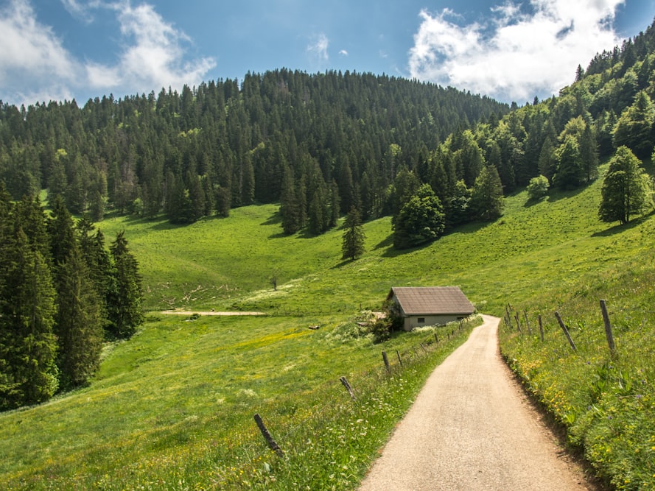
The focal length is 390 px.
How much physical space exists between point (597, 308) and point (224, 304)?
230 ft

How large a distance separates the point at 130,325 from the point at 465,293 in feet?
167

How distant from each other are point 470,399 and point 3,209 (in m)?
47.4

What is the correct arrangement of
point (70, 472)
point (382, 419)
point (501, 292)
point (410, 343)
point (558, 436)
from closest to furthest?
point (558, 436)
point (382, 419)
point (70, 472)
point (410, 343)
point (501, 292)

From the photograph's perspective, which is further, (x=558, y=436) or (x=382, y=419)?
(x=382, y=419)

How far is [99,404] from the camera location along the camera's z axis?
99.8 ft

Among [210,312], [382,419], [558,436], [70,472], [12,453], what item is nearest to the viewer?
[558,436]

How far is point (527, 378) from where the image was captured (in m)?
14.1

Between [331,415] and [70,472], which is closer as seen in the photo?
[331,415]

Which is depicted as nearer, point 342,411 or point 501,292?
point 342,411

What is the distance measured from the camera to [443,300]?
1892 inches

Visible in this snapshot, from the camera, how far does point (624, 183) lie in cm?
7157

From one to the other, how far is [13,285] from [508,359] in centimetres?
4383

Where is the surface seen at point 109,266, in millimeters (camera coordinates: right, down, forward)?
(-32484, 3116, 59205)

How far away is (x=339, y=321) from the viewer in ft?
173

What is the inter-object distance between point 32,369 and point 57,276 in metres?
12.5

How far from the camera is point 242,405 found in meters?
24.6

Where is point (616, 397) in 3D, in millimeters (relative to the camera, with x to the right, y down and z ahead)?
(6231, 3293, 8173)

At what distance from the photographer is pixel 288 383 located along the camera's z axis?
29.7m

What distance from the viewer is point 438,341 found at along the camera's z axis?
3337 cm

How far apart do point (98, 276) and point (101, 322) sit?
9136 millimetres

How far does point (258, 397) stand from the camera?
2690 cm

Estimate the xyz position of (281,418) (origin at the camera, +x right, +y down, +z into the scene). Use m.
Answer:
(-1.98, 7.60, 17.12)
